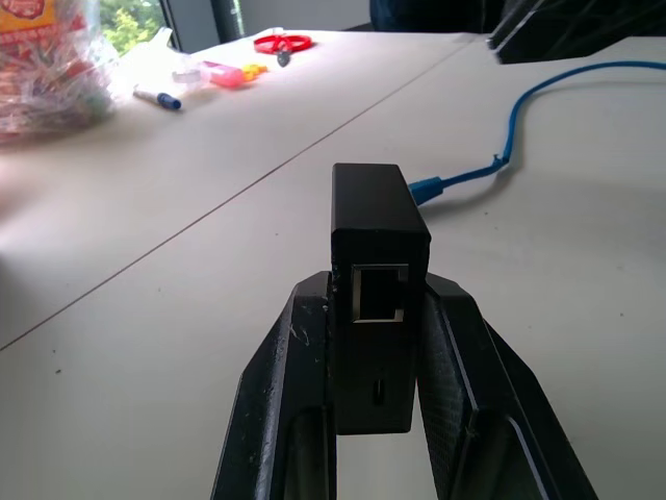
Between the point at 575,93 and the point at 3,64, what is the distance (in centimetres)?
49.8

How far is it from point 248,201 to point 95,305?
103 mm

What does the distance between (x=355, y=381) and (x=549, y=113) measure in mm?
305

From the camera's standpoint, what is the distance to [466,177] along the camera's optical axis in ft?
0.78

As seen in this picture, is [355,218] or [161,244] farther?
[161,244]

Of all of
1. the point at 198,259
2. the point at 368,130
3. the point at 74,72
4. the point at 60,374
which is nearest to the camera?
the point at 60,374

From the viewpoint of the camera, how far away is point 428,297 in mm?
80

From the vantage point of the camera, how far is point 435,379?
0.240 ft

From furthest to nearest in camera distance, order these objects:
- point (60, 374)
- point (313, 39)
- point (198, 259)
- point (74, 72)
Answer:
point (313, 39)
point (74, 72)
point (198, 259)
point (60, 374)

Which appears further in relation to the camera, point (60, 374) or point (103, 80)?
point (103, 80)

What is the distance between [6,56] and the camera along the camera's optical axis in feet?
1.18

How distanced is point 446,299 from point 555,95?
1.119 ft

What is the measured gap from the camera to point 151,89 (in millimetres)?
471

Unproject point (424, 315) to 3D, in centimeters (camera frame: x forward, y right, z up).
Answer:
(8.3, 1.8, -1.3)

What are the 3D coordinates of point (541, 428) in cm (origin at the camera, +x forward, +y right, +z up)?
(5.8, 2.9, -2.5)

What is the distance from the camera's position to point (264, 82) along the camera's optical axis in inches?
18.81

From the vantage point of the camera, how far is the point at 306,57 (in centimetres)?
56.2

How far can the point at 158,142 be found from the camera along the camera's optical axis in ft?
1.18

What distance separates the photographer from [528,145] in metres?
0.27

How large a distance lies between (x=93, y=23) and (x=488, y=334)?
1.617 feet

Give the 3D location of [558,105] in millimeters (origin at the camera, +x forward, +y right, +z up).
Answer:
(320, 177, 115)

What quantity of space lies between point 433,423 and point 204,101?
1.461ft

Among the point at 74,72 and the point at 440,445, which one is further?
the point at 74,72
